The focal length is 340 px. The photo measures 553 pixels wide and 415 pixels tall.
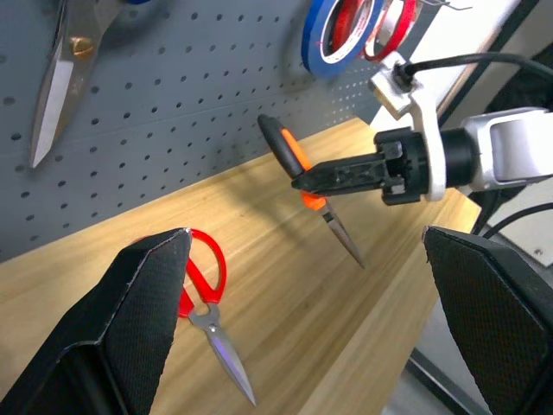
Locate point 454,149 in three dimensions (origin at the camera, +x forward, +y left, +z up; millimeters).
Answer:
(254, -136, 46)

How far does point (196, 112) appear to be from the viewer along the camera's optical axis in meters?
0.32

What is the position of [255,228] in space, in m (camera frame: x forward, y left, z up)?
(0.371, 0.021, -0.020)

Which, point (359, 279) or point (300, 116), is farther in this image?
point (300, 116)

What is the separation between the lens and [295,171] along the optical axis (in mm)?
293

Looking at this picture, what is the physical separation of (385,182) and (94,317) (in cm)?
23.7

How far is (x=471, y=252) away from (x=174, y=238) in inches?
2.96

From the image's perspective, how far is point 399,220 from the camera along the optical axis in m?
0.47

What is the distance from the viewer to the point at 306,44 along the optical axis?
0.33 metres

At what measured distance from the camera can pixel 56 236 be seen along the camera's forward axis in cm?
28.7

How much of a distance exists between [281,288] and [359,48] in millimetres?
284

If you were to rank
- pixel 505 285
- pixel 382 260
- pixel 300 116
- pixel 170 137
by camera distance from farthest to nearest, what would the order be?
pixel 300 116 > pixel 382 260 > pixel 170 137 > pixel 505 285

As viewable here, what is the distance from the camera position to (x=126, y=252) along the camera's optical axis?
0.08 meters

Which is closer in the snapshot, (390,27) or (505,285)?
(505,285)

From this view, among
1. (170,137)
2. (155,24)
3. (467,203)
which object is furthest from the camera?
(467,203)

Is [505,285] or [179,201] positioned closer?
[505,285]

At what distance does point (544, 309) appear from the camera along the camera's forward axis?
0.203 ft

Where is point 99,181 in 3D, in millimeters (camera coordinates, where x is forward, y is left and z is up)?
(290, 149, 25)

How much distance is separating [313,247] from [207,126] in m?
0.17

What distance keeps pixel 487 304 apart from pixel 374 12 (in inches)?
14.82

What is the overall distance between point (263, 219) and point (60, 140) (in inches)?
8.30

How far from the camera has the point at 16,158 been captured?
0.22 m

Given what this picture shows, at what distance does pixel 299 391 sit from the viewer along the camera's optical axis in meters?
0.26
